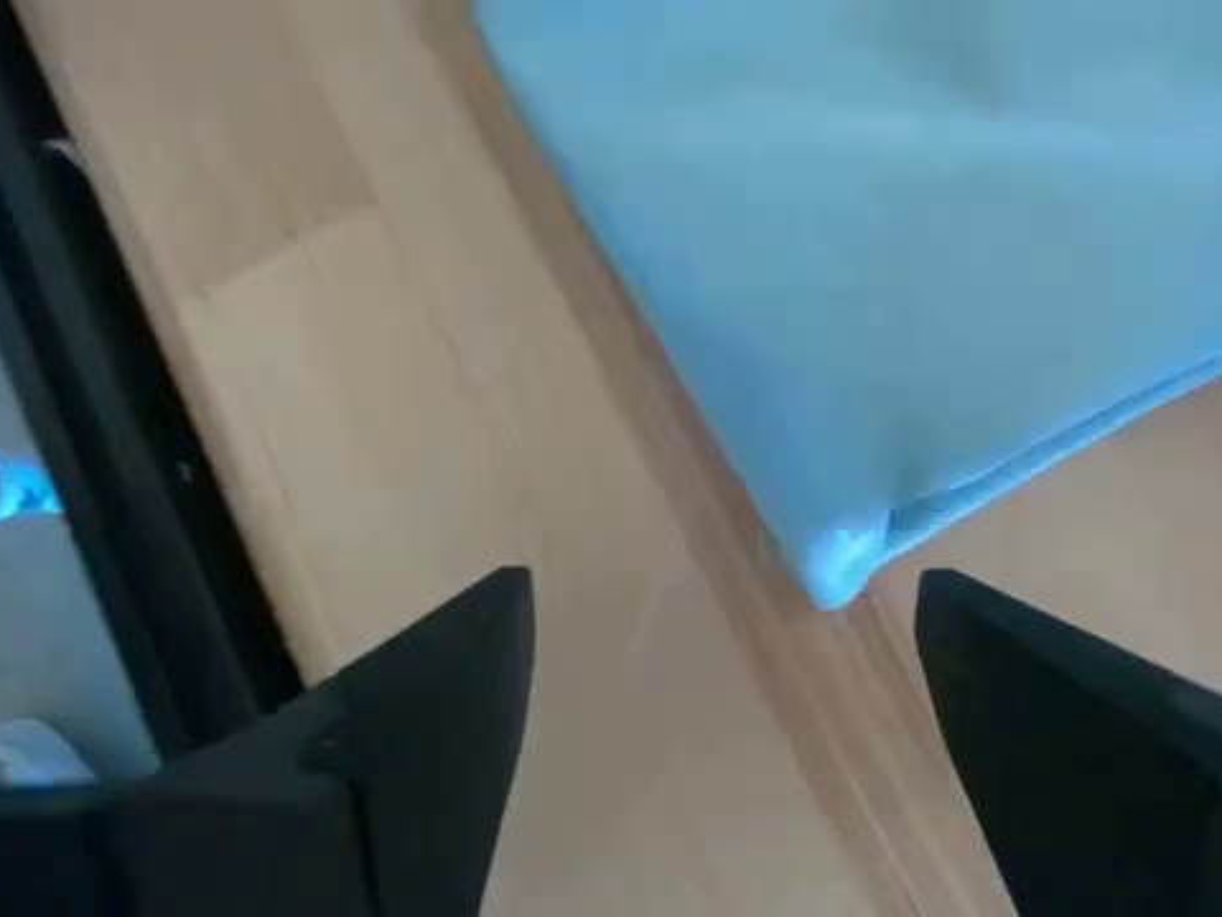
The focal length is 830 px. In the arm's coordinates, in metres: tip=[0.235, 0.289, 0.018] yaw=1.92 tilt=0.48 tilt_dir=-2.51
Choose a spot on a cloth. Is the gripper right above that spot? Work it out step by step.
Cloth: at (973, 215)
Going straight down, the gripper lands at: (748, 588)
Error right in the picture ≈ 0.039 m
Error up in the picture ≈ 0.063 m
Picture right, in the arm's axes = (cos(yaw), sin(yaw)) = (cos(1.92), sin(1.92)) = (-0.342, 0.940)
Picture up, in the arm's axes = (-sin(yaw), cos(yaw)) = (-0.940, -0.342)
Move = error right · picture right + error up · picture up = 0.039 · (-0.342, 0.940) + 0.063 · (-0.940, -0.342) = (-0.073, 0.015) m
New position = tip + move = (0.235, 0.289) + (-0.073, 0.015) = (0.162, 0.304) m
Length of the move = √((-0.073)² + 0.015²) = 0.075 m
Lined up (within 0.02 m)? 0.075 ≥ 0.02, so no
